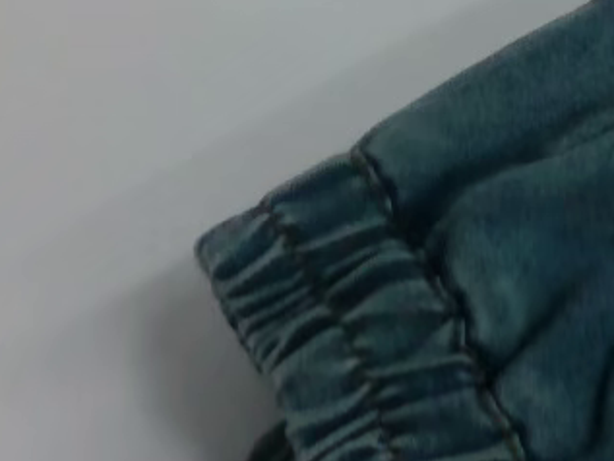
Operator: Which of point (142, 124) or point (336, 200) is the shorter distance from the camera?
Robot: point (336, 200)
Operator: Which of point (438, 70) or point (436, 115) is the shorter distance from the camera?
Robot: point (436, 115)
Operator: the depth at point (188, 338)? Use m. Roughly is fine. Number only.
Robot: 0.27
